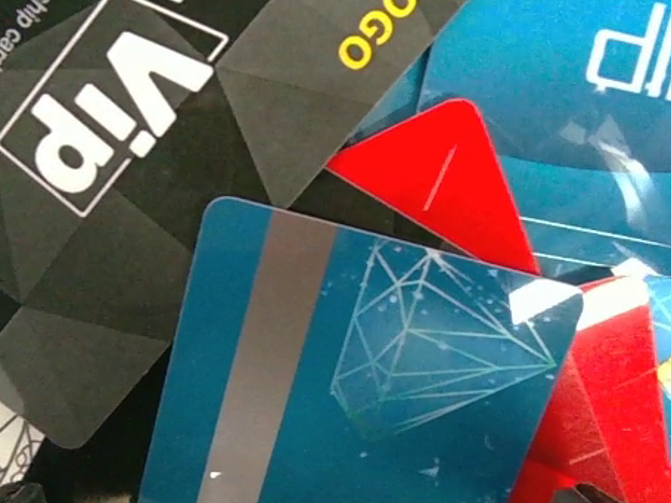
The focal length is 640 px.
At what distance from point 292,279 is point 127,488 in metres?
0.04

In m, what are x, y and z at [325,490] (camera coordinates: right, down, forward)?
(-0.002, 0.035, 0.092)

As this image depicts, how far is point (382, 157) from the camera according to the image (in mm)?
85

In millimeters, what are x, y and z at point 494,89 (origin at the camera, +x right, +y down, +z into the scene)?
(21, -21, 87)

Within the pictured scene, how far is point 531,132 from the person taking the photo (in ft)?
0.29

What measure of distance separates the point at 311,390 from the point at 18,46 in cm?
5.9

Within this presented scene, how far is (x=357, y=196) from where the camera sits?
8.6 cm

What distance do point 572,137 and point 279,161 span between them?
0.131ft

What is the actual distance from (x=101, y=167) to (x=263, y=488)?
0.05 metres

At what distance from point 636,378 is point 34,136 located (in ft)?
0.30

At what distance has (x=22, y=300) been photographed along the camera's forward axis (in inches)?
3.27

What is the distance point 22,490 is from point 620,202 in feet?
0.30

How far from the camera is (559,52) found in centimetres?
8.7

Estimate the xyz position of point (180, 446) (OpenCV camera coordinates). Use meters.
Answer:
(-0.022, 0.028, 0.088)

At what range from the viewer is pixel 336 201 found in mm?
85

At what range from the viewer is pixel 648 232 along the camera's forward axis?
0.10 meters

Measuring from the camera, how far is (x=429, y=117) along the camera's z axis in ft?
0.28

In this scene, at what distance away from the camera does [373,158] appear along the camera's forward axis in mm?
85
